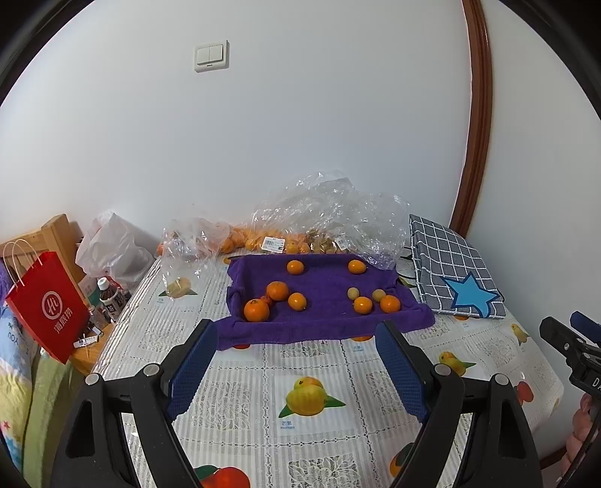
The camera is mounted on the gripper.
What is the depth value of the tablecloth at (240, 390)? I need it in millimetres. Roughly is fine.
272

how far away is the towel at (322, 322) from the camera in this shot
I need it in millimetres. Roughly is fine.
346

need distance the tablecloth at (240, 390) to the point at (355, 124)
I need it in millimetres. Roughly is fine.
641

how much farther is the point at (314, 133) compared to the point at (414, 434)
I need it in millimetres. Roughly is fine.
328

From the camera's viewpoint, is the point at (355, 124) closer in than the point at (240, 301)? True or false?
false

